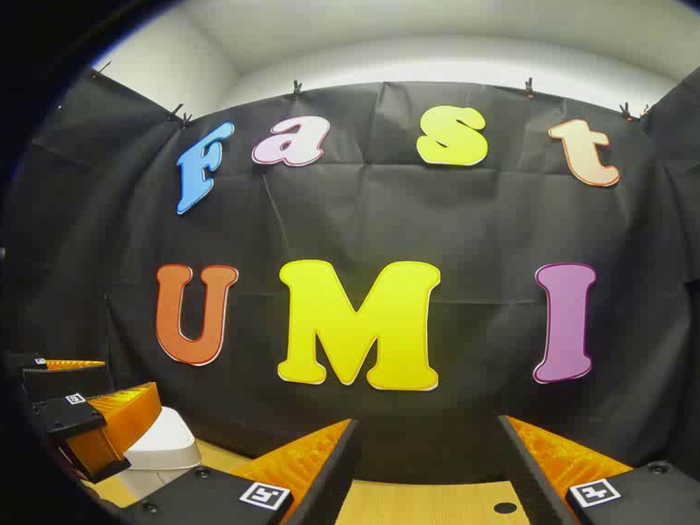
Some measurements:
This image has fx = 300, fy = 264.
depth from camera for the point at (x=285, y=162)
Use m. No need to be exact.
0.76 m.
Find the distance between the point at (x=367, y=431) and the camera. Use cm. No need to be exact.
52 cm.
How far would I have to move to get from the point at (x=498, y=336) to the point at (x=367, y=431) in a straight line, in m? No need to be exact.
0.35 m.
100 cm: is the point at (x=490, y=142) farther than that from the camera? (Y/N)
N.
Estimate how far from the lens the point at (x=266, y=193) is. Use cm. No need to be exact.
73 cm.
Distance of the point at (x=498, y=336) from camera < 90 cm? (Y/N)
Y.
